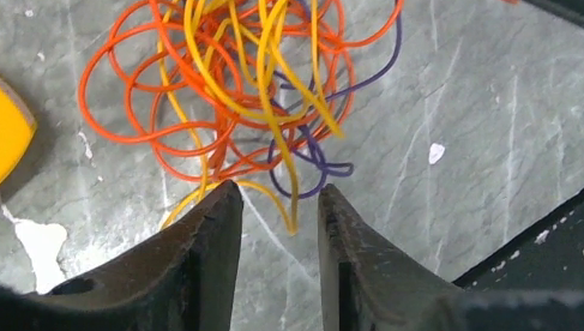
Operator: What's the range from the camera to the spot at (58, 102)?
Robot: 0.188 m
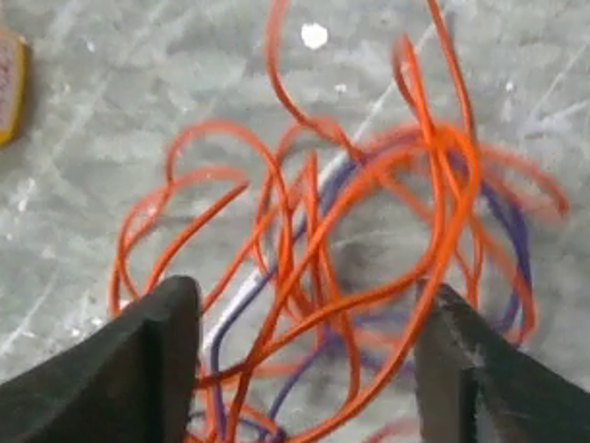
Operator: What's the range from the camera to the spot at (89, 26)?
Robot: 0.261 m
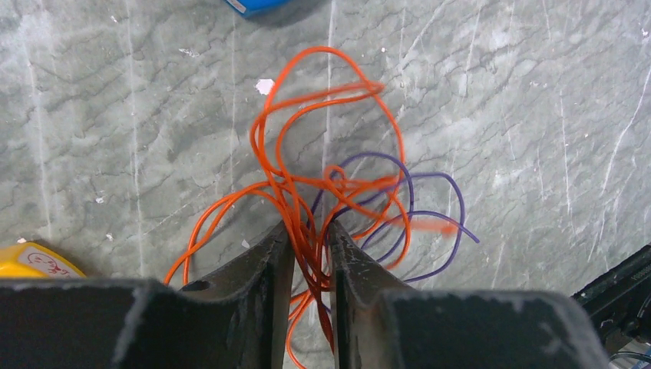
Operator: What's the range from the camera to the spot at (215, 264)?
Robot: 0.146 m
